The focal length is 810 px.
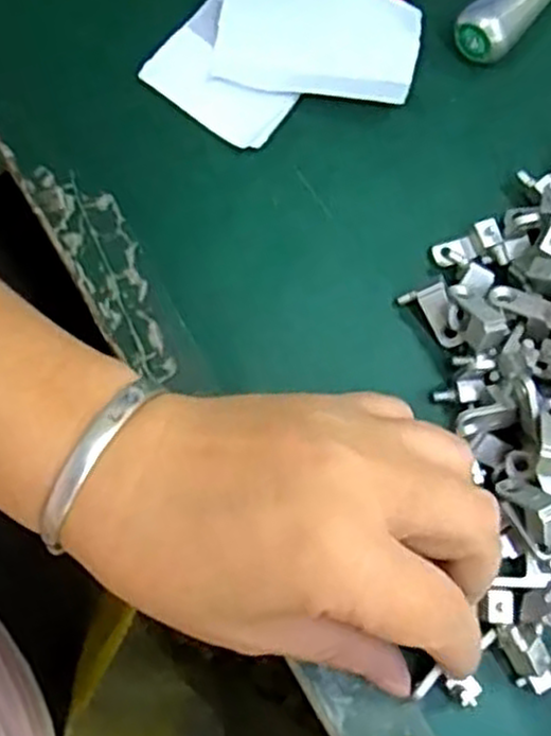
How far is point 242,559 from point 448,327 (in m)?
0.118

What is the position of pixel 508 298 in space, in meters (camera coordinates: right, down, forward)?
(0.077, -0.023, 0.270)

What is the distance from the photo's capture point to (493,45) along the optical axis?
11.70 inches

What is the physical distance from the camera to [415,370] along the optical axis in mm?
282

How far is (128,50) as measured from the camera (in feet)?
0.992

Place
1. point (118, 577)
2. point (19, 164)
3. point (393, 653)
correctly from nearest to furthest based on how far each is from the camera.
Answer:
point (118, 577), point (393, 653), point (19, 164)

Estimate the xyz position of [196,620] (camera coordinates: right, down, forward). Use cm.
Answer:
(-2.1, 6.6, 21.4)

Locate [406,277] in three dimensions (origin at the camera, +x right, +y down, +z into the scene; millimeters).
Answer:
(47, -32, 289)

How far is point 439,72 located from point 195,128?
0.313ft

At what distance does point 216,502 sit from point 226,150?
0.143m

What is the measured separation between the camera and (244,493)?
207mm

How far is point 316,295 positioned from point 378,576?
0.388 ft

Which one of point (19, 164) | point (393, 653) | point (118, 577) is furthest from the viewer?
point (19, 164)

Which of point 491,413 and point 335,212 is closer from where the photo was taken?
point 491,413

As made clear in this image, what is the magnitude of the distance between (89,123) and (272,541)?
17.8cm

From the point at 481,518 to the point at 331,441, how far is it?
1.80 inches

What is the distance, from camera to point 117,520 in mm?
212

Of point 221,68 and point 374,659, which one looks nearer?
point 374,659

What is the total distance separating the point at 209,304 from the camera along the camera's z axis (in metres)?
0.284

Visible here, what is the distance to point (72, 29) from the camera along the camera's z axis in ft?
1.005

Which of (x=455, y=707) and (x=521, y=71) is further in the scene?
(x=521, y=71)

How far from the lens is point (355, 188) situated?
0.294 meters

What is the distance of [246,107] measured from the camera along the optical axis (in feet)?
0.972
